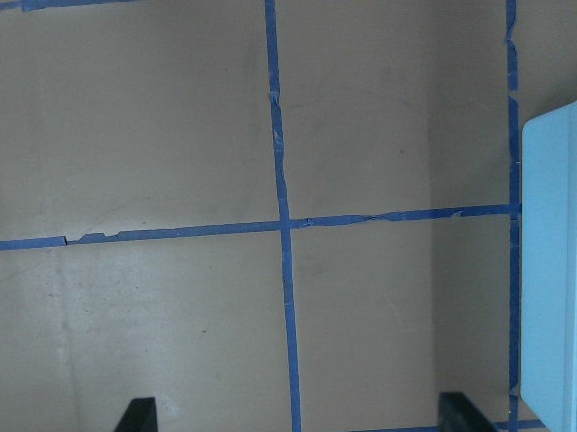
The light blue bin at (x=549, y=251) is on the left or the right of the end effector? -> Right
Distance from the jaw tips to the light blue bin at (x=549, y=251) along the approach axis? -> 28 cm
